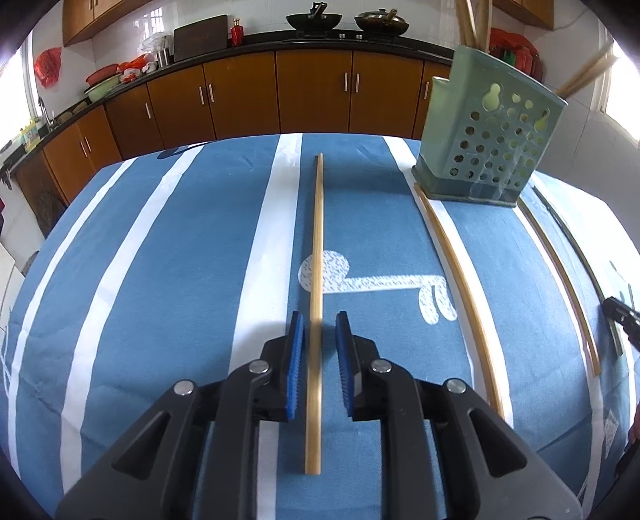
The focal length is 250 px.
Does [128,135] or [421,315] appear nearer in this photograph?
[421,315]

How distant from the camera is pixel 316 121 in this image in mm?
1176

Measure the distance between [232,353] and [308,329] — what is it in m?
0.04

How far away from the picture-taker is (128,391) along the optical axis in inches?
3.75

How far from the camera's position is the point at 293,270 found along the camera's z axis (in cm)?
15.4

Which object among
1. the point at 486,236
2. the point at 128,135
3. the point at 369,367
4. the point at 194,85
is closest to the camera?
the point at 369,367

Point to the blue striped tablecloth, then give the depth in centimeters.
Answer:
(180,260), 15.8 centimeters

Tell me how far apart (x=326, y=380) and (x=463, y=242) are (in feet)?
0.48

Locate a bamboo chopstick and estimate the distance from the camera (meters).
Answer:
(317, 240), 0.166 meters

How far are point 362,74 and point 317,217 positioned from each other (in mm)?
1212

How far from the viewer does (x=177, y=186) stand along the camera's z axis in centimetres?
21.8

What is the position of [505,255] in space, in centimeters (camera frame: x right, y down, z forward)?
(15.7, -0.5, 16.5)

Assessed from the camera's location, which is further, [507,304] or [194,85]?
[194,85]

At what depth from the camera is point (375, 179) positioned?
0.730 feet

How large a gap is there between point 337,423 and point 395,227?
0.14m

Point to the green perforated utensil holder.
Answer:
[487, 135]

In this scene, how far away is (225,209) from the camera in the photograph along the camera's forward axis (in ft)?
0.63

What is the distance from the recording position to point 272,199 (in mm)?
200

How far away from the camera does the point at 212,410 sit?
6.4cm

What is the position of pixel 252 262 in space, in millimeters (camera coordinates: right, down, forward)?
(-44, 1, 157)
